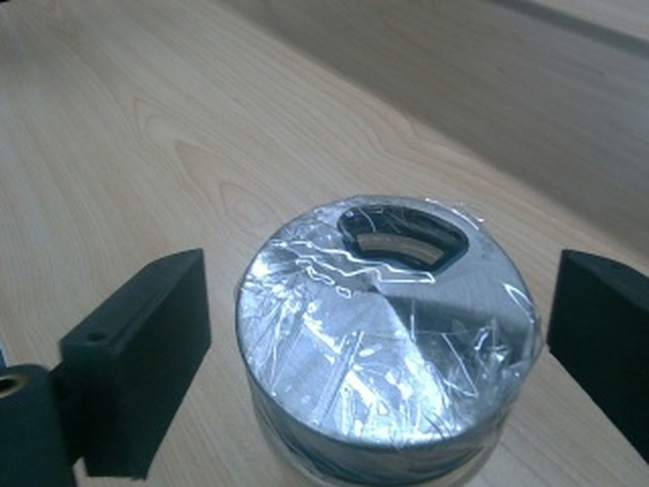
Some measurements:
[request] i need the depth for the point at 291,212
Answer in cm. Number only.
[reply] 31.2
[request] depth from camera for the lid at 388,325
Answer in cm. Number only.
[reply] 9.4
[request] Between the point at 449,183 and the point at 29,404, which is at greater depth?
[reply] point at 449,183
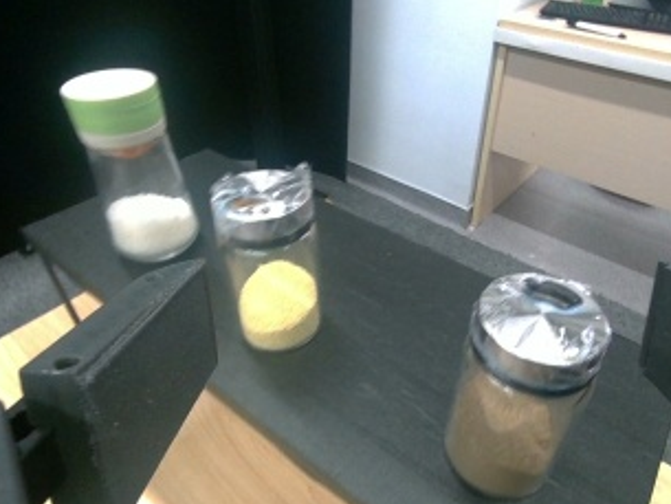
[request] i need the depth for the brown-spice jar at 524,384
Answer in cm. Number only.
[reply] 19.4
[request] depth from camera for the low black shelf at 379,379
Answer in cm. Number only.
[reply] 31.4
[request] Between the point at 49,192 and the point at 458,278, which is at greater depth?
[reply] point at 49,192
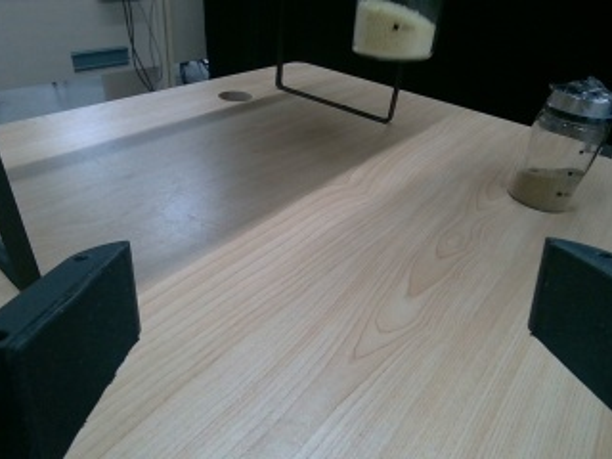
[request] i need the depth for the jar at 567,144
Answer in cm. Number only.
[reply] 41.1
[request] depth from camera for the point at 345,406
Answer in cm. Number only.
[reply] 23.2
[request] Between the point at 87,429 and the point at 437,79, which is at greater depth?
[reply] point at 437,79
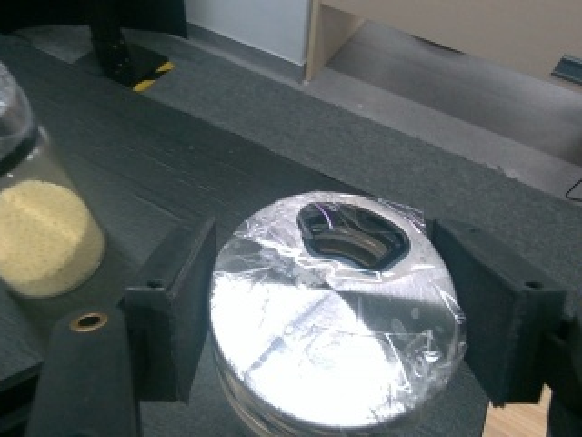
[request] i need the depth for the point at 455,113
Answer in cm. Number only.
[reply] 182.4
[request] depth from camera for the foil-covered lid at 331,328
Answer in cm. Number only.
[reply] 7.7
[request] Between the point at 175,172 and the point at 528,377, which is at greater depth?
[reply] point at 175,172
